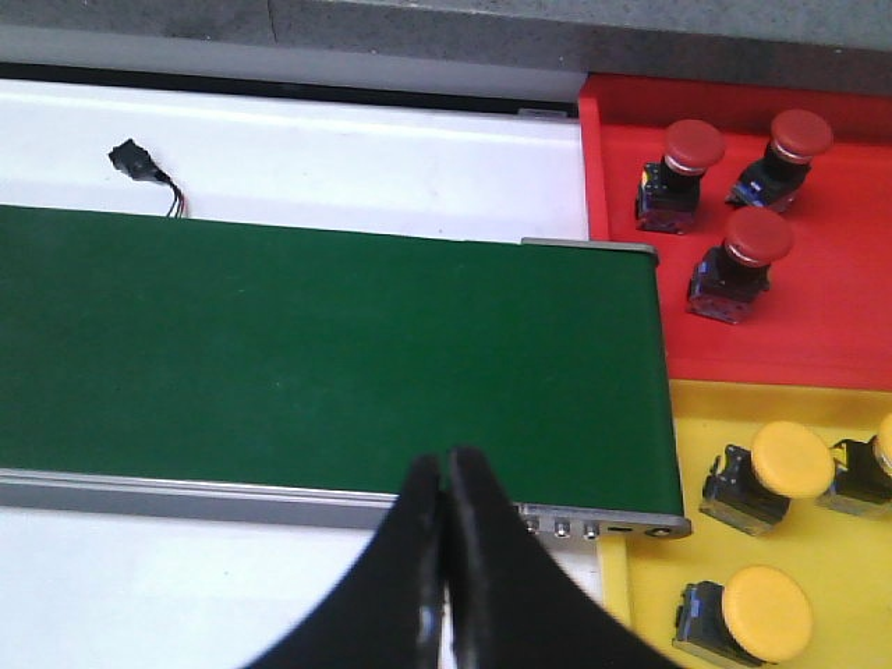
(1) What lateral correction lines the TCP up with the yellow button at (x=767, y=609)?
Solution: 13.2cm right.
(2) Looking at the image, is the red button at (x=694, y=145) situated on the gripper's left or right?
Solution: right
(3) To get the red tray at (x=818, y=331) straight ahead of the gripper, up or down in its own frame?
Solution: Move down.
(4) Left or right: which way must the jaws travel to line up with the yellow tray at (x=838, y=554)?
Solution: The answer is right.
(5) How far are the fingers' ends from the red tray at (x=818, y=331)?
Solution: The gap is 40.5cm.
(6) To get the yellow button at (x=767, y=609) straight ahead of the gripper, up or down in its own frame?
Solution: The gripper should go down.
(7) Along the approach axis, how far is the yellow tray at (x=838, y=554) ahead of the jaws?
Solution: It's 20.1cm.
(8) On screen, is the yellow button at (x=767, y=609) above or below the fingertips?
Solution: In the camera image, the yellow button at (x=767, y=609) is below the fingertips.
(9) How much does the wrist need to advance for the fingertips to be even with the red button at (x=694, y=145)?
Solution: 33.0cm forward.
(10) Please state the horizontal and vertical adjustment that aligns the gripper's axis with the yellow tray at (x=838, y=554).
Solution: It's 21.1cm right and 17.7cm down.
